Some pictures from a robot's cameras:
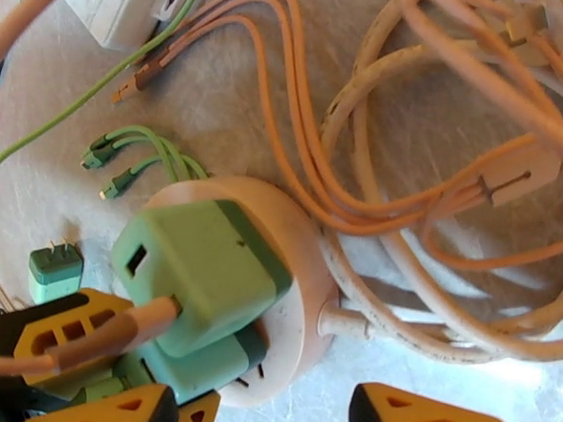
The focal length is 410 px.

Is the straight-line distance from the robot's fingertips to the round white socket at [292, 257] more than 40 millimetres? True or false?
true
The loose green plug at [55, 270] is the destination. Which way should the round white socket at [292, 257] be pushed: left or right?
left
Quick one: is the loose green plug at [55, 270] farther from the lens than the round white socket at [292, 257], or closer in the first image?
farther
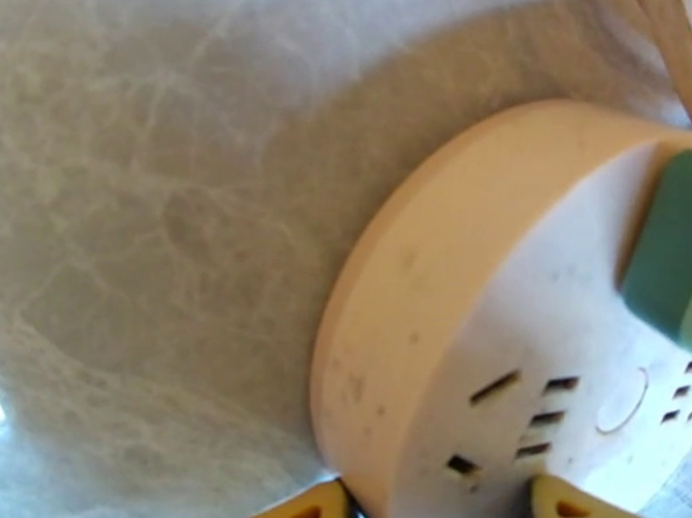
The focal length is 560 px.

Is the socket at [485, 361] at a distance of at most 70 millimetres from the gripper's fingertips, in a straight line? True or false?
true
